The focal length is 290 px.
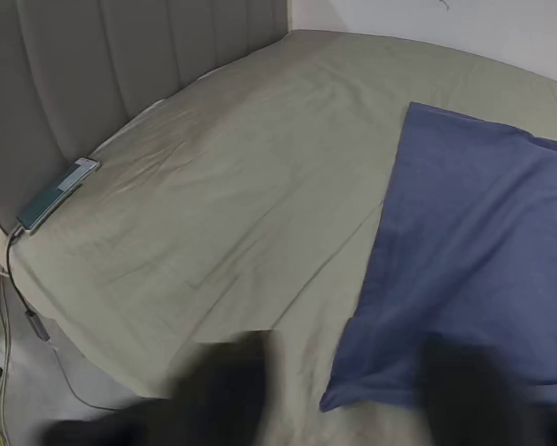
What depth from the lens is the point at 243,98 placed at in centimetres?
54.3

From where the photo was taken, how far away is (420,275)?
9.48 inches

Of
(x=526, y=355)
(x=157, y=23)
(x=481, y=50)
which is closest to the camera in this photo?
(x=526, y=355)

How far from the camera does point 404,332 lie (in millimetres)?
207

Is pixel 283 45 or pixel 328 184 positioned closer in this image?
pixel 328 184

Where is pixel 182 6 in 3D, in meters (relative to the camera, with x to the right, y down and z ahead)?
(-0.245, -0.472, 0.531)

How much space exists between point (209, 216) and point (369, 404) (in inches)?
9.63

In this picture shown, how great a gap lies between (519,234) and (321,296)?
236mm

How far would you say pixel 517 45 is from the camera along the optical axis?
26.36 inches

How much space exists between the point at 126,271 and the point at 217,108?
35.3 centimetres

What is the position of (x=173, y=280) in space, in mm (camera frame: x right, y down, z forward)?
(-102, 55, 272)

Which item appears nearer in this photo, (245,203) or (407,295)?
(407,295)

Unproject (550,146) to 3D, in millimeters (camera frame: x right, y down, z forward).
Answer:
(480, -137, 357)

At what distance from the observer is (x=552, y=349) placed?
0.533ft

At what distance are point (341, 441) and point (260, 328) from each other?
0.349 ft

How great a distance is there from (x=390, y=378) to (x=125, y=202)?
359 mm

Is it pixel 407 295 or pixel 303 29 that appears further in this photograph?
pixel 303 29

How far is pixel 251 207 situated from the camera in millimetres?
330

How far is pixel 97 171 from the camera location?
1.395ft

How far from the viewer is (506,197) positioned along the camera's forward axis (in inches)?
11.59

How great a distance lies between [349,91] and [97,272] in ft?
1.683

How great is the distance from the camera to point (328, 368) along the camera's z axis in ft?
0.659

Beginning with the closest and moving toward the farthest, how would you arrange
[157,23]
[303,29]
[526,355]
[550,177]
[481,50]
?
[526,355] < [550,177] < [157,23] < [481,50] < [303,29]
